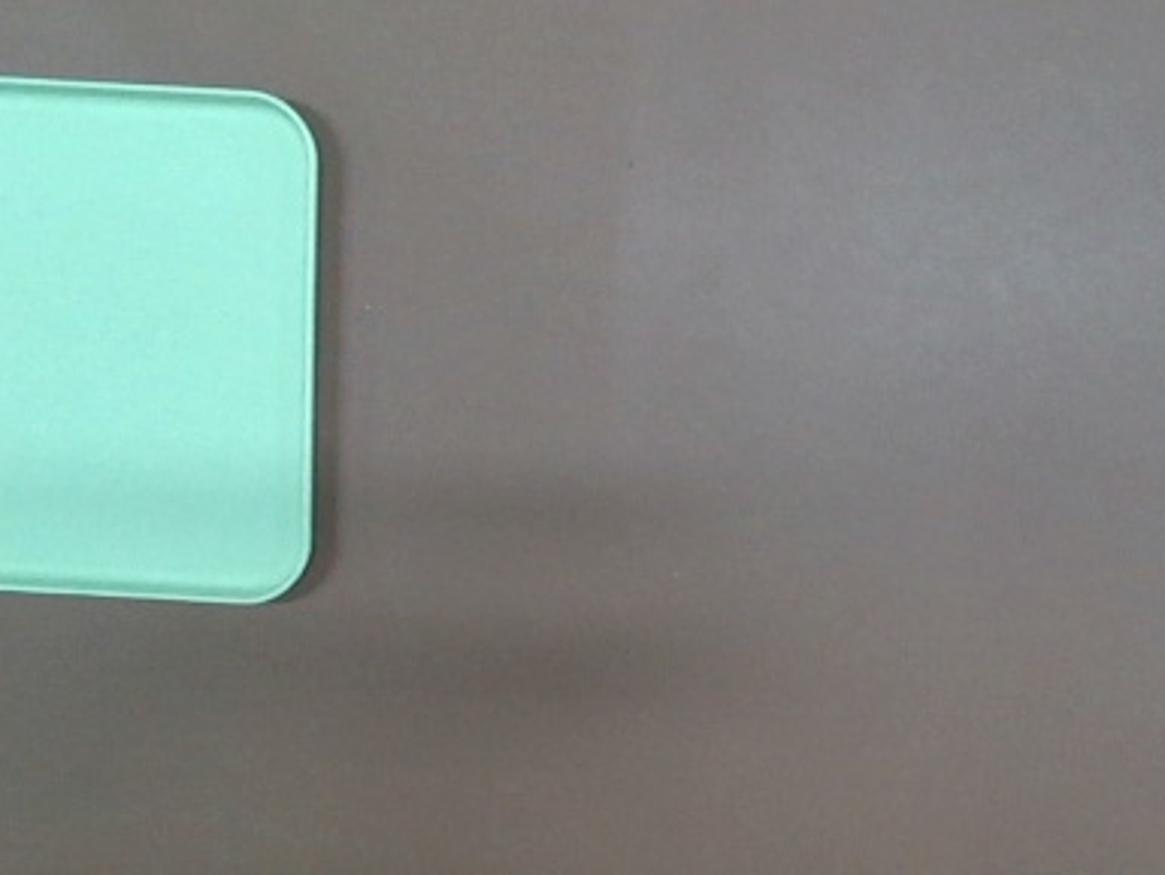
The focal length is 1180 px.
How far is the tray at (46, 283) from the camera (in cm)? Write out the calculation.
True size ≈ 26.5 cm
Opposite edges: (31, 588), (58, 83)
Size in pixels = sqrt((58 - 31)^2 + (588 - 83)^2) = 506 px
Depth = focal length * true size / size in pixels = 1180 * 26.5 / 506 = 61.8 cm
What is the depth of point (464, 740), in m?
0.636
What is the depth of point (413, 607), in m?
0.628
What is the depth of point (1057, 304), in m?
0.610
